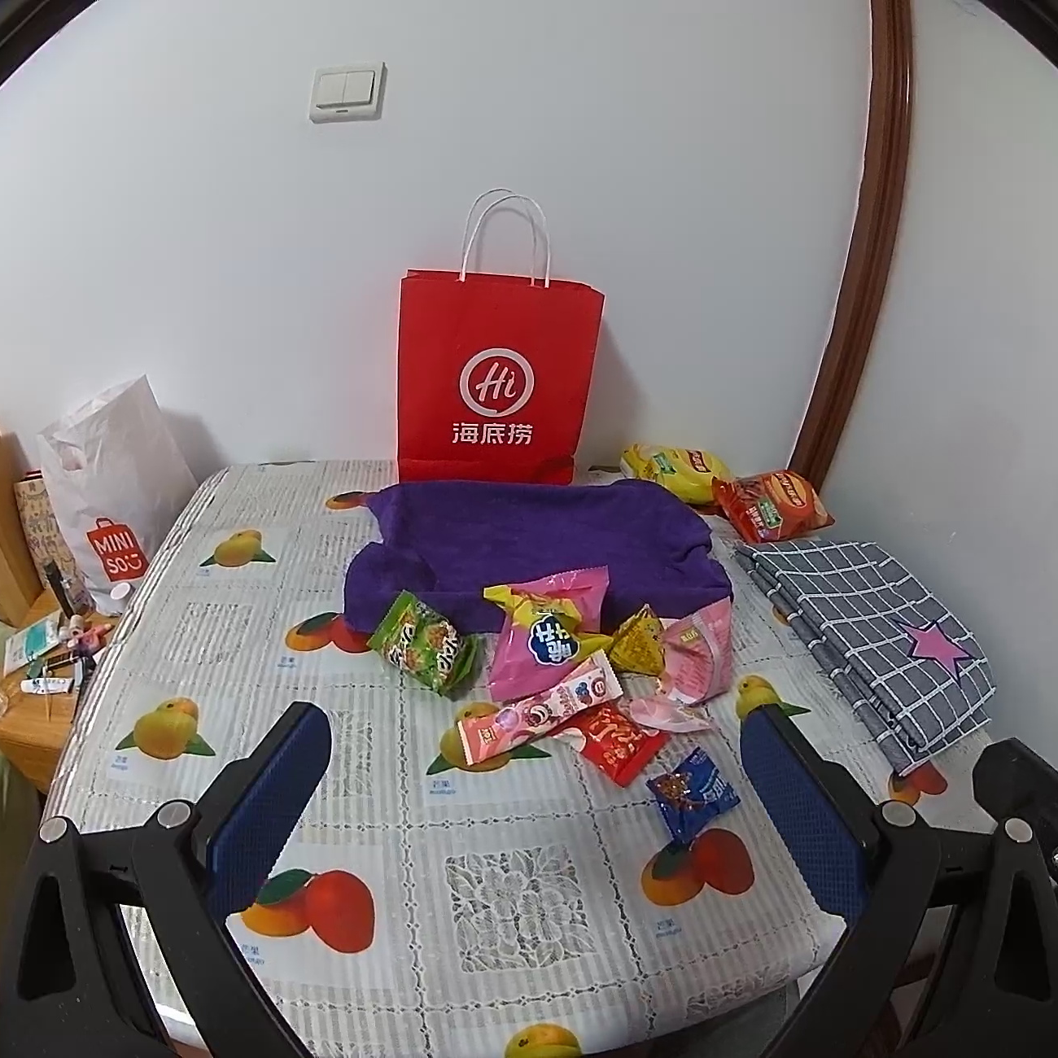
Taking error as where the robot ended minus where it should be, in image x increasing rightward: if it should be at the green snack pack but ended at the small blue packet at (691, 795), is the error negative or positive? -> positive
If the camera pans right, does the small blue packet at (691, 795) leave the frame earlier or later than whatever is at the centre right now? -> later
